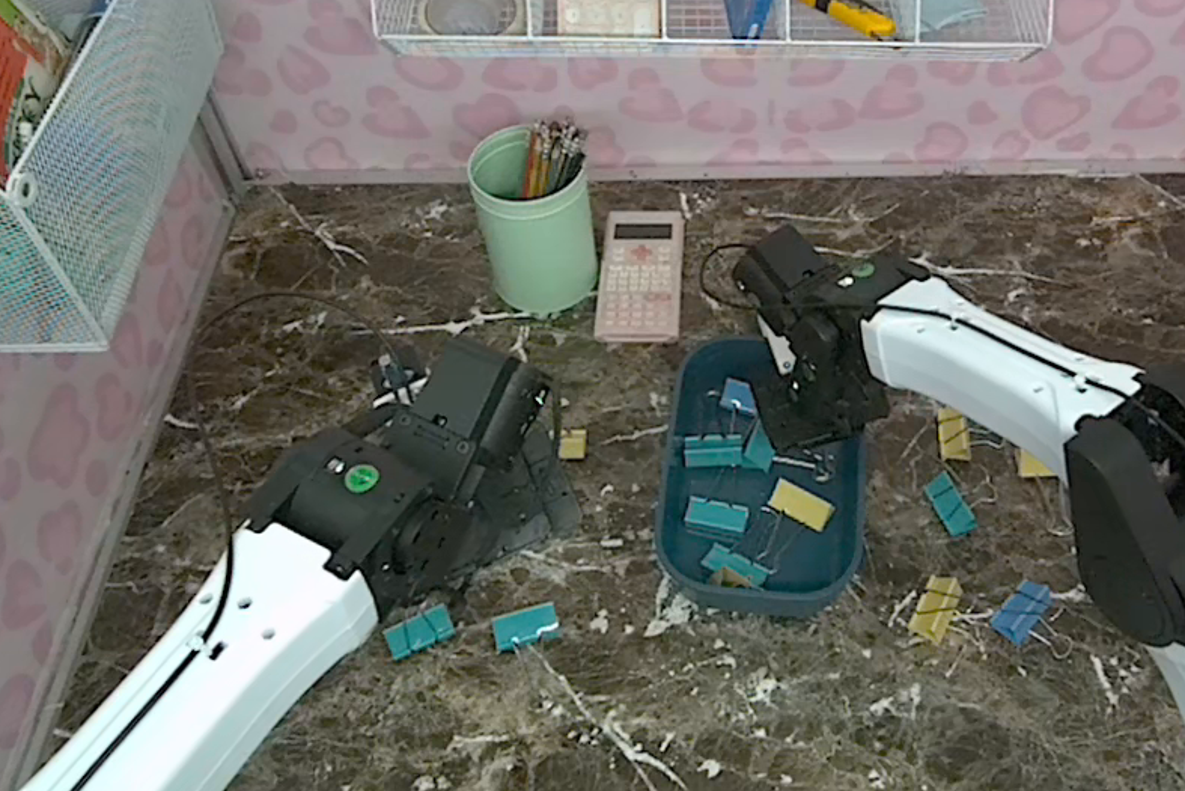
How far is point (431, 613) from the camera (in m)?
0.907
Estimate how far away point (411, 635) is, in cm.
89.7
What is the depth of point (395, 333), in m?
1.105
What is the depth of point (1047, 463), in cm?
62.9
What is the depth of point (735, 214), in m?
1.203
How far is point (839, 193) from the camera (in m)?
1.220
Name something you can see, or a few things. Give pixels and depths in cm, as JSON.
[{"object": "yellow binder clip", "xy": [941, 594], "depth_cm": 91.4}, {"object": "blue binder clip held", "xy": [1015, 616], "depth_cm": 89.7}, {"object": "teal binder clip", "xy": [958, 514], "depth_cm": 95.9}, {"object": "mint green pencil cup", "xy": [538, 252], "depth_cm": 109.7}]
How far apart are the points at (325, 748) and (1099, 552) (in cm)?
60.3
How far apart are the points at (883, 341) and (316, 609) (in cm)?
37.4
